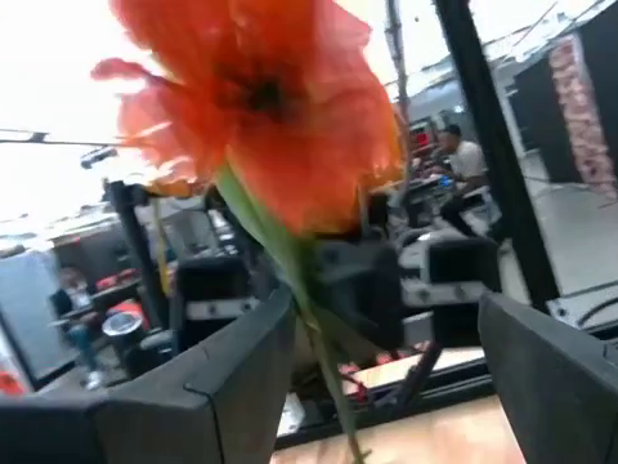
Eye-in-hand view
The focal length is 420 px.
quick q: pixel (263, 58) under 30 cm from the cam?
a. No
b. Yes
b
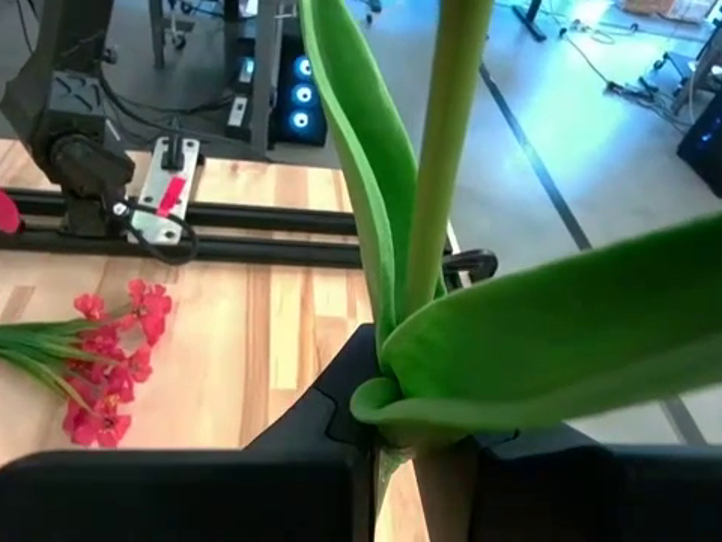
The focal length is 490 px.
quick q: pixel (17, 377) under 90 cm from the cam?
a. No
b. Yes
b
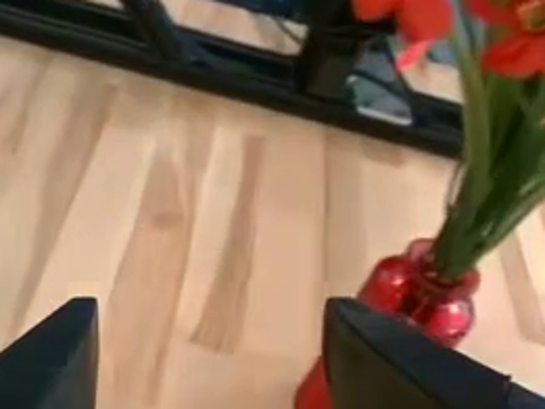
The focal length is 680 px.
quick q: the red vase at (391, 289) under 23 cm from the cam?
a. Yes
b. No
b
